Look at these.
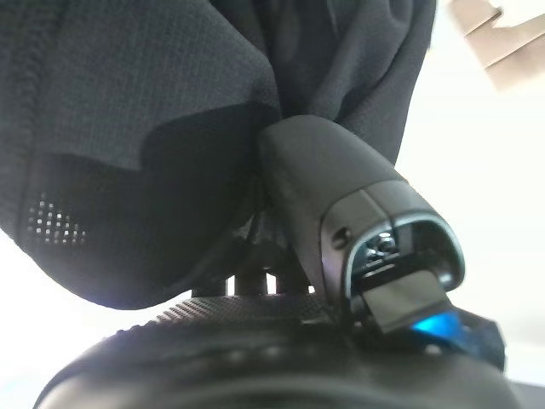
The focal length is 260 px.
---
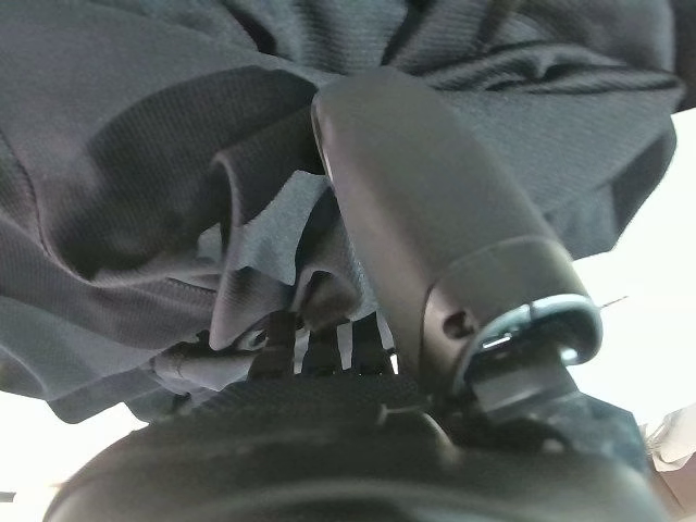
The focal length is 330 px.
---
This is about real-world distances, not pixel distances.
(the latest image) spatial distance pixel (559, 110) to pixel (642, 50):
4.6 centimetres
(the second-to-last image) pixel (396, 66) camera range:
11.5 centimetres
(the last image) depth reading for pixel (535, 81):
12.5 centimetres
